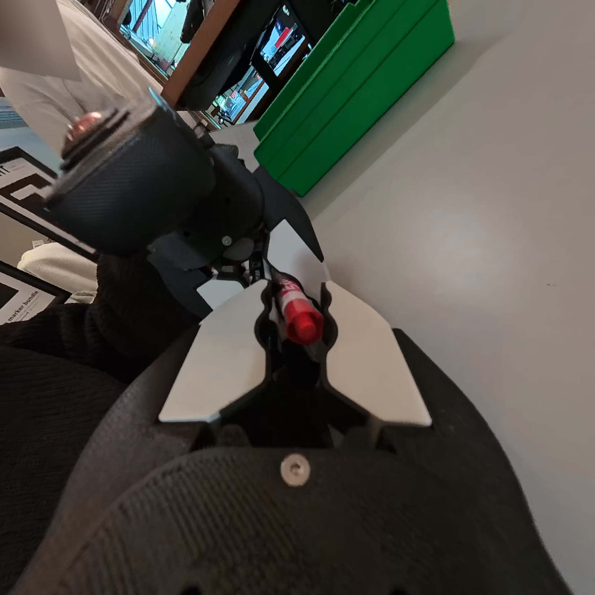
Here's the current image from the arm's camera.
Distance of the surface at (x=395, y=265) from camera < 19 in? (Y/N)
Y
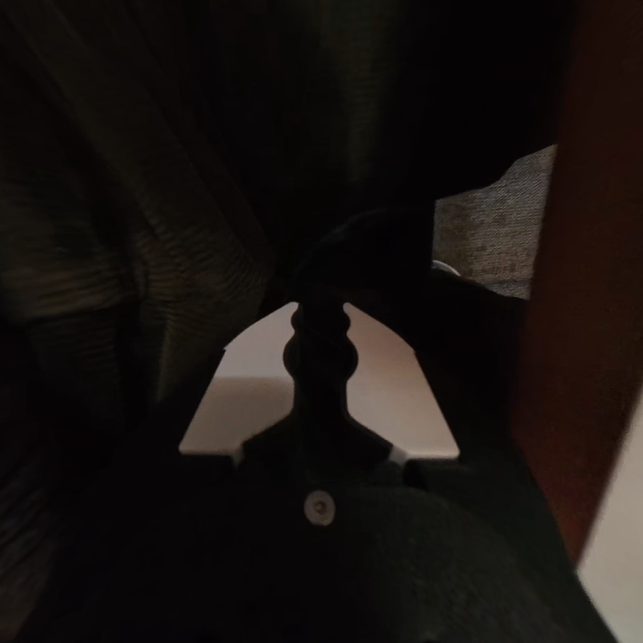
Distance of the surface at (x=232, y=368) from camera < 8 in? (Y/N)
Y
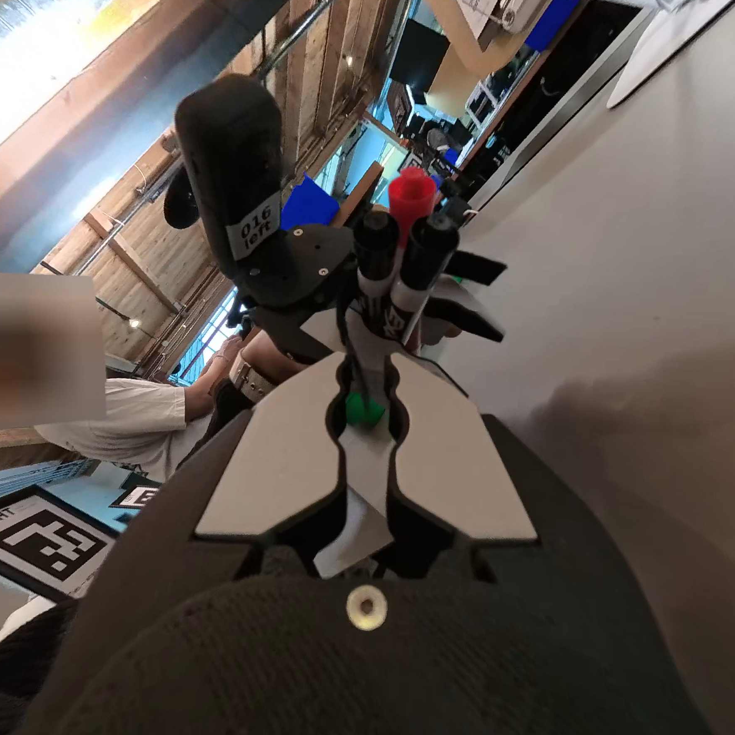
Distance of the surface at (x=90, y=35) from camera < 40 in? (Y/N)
N
